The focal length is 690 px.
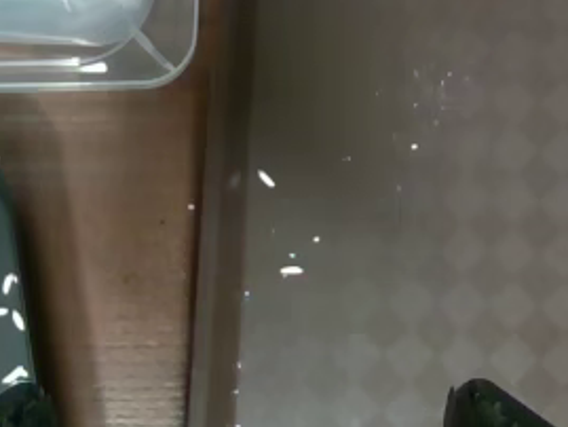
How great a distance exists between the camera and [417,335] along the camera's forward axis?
229 millimetres

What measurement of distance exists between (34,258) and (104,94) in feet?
0.19

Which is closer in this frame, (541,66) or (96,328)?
(96,328)

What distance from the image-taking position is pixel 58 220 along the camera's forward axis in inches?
8.58

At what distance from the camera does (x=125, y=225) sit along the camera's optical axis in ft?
0.72

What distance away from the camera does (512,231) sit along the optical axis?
0.778 feet

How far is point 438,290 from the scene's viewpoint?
23.2 centimetres

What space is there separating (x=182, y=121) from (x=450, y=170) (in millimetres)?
92

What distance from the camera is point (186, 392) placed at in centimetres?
21.9

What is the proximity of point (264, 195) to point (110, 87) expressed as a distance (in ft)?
0.20

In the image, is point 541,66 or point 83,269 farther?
point 541,66

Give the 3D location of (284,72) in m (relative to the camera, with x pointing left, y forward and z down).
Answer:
(0.000, 0.230, -0.048)

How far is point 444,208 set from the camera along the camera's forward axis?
234 millimetres

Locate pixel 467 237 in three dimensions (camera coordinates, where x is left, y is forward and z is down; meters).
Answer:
(-0.061, 0.235, 0.008)

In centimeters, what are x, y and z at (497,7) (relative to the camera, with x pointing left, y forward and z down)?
(-7.5, 24.4, -7.3)

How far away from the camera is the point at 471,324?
0.762 ft

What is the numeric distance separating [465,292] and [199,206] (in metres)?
0.09

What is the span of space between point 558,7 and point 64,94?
176 millimetres

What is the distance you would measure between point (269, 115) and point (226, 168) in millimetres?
23

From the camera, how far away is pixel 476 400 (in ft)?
0.30
